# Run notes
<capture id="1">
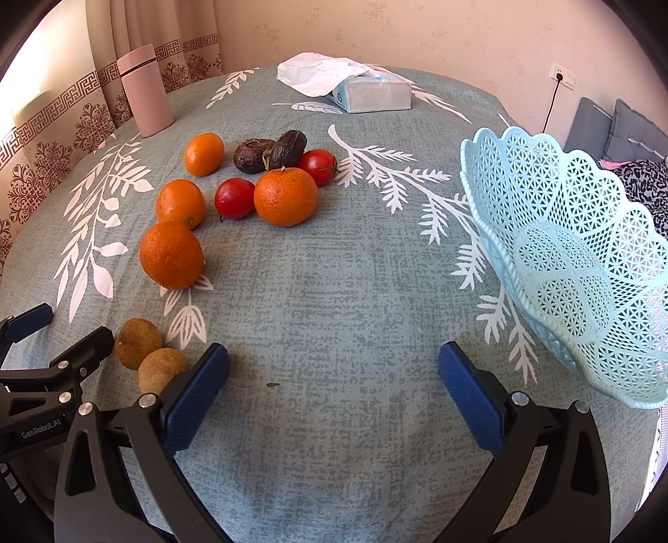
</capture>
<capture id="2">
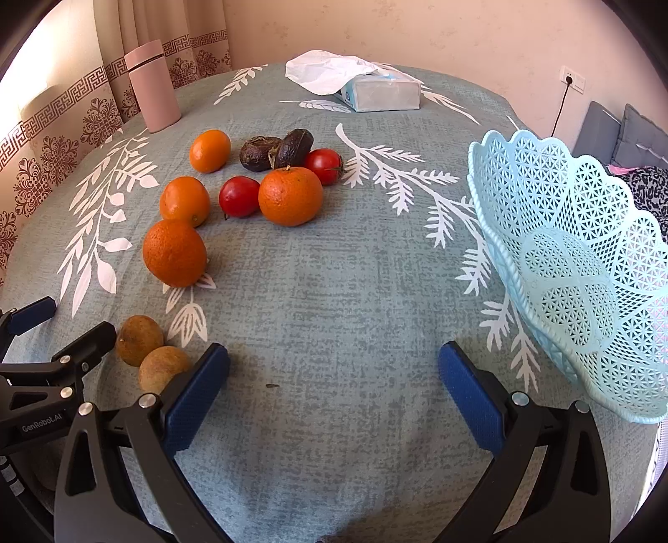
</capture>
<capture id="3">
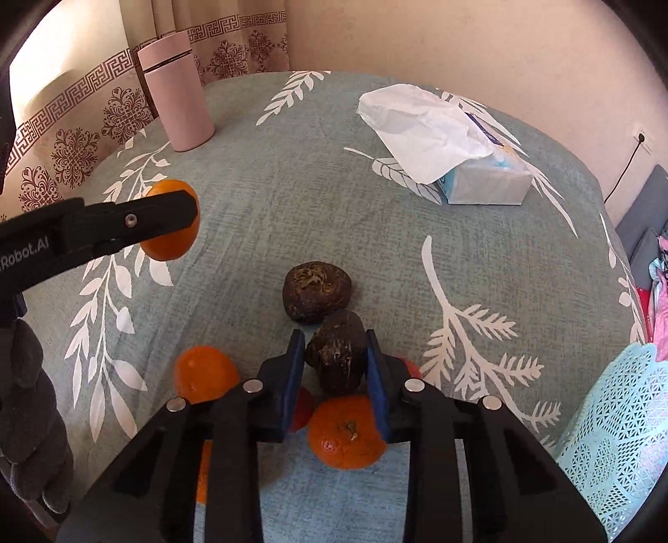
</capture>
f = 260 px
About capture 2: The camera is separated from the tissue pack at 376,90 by 24.0 centimetres.
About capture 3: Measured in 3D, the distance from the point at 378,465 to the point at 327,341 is 7.7 centimetres.
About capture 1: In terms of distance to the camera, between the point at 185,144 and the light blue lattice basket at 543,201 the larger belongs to the point at 185,144.
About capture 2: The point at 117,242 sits 16.0 centimetres from the camera.
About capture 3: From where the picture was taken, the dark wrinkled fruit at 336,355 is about 10.4 centimetres away.
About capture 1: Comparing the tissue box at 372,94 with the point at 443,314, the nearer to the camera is the point at 443,314.
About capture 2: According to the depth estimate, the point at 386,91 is 24.3 centimetres from the camera.
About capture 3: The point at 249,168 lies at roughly 22.7 centimetres from the camera.
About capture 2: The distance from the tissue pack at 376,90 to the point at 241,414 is 32.3 centimetres.
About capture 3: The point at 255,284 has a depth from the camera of 16.6 centimetres.
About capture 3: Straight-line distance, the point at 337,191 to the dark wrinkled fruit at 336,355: 14.3 centimetres.
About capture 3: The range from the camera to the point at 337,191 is 20.4 centimetres.
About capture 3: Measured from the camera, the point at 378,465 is 10.7 centimetres away.
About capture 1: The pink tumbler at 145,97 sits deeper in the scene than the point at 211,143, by 5.7 centimetres.
